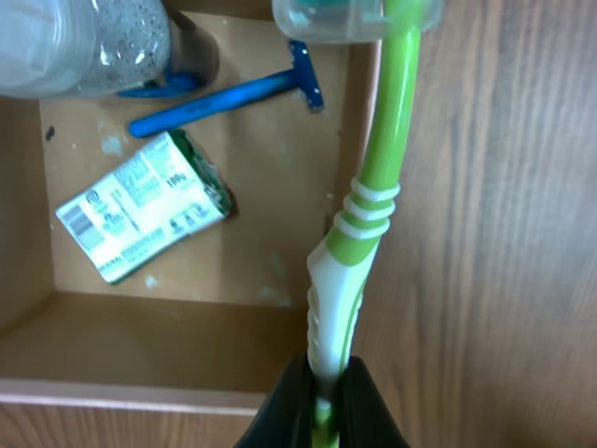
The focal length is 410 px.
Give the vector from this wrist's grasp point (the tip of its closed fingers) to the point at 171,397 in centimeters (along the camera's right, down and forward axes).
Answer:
(-6.5, 4.8, 9.9)

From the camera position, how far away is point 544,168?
0.255 m

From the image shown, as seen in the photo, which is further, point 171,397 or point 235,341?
point 235,341

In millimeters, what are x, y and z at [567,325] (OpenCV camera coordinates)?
(200, 75, 286)

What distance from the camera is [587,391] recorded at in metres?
0.302

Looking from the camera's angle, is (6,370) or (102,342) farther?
(102,342)

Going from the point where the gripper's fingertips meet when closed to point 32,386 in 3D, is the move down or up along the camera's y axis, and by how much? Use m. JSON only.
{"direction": "down", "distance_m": 0.042}

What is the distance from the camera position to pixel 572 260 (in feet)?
0.892

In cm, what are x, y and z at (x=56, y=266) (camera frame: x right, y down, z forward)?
(-16.1, 2.9, 27.7)

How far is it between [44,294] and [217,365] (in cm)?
13.2

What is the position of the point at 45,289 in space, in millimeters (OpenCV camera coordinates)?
(-163, 42, 268)

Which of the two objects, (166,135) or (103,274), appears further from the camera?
(103,274)

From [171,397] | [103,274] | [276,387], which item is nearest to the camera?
[276,387]

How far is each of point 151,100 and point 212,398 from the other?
0.169 metres

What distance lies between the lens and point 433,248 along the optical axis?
27.2cm

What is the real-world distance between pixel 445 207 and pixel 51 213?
0.257m

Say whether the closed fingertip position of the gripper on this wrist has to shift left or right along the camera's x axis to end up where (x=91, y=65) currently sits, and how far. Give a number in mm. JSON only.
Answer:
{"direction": "left", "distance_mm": 76}

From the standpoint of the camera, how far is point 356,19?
2.56 inches

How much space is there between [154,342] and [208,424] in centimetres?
12.3

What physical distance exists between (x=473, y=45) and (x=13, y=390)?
0.302 meters

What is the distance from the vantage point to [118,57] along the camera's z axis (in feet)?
0.491

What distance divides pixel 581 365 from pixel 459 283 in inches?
4.91

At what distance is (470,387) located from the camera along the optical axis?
11.92 inches

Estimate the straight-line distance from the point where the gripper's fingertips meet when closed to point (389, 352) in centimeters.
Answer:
21.9

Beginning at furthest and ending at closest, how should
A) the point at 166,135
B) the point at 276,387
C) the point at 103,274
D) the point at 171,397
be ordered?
the point at 103,274 → the point at 166,135 → the point at 171,397 → the point at 276,387

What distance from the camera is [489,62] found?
0.780 feet

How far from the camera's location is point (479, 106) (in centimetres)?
24.5
